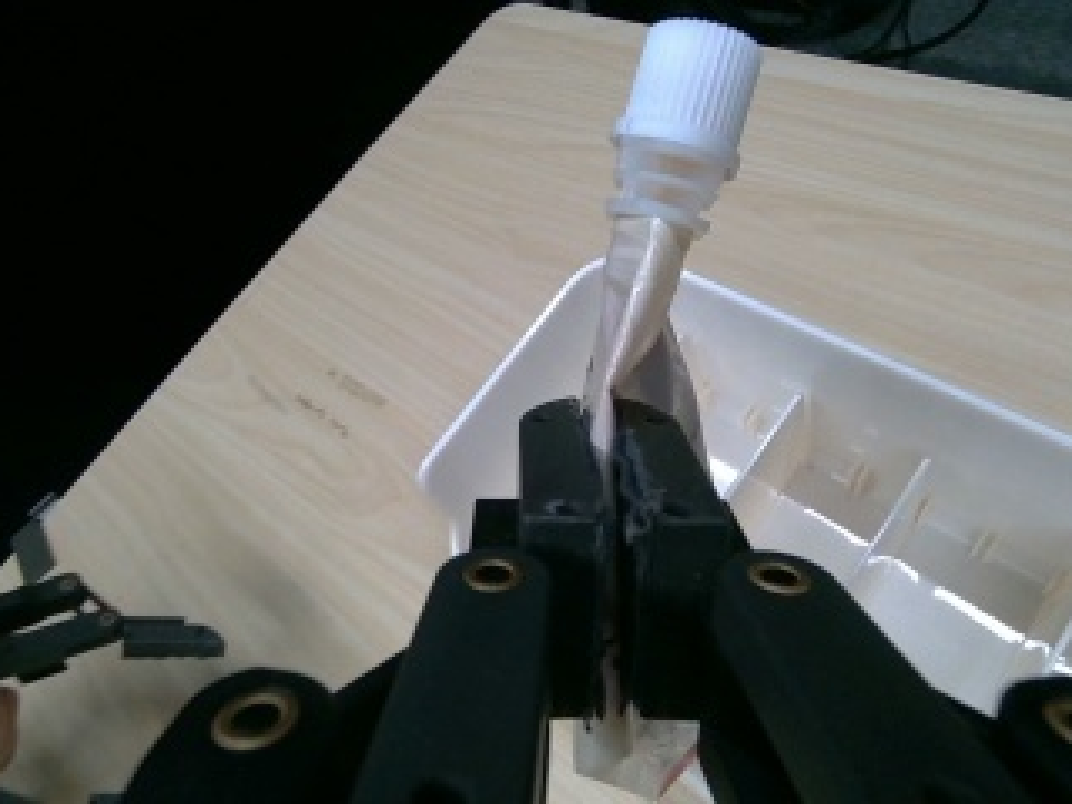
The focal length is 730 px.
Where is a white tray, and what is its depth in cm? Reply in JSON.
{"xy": [1030, 557], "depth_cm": 25.5}
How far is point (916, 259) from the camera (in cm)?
34.2
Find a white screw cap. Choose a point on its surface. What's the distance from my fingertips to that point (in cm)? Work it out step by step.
Where the fingertips would meet: pixel (575, 444), depth ≈ 11.2 cm
White screw cap: pixel (698, 65), depth ≈ 8.6 cm
Ahead = object depth - fingertip depth = 8.6 - 11.2 = -2.6 cm
Right of the fingertips ≈ 1.3 cm
Down from the fingertips ≈ -4.7 cm
Distance = sqrt(ahead^2 + right^2 + down^2) = sqrt((-2.6)^2 + 1.3^2 + (-4.7)^2) = 5.5 cm
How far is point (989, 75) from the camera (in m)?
1.188
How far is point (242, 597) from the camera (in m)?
0.386
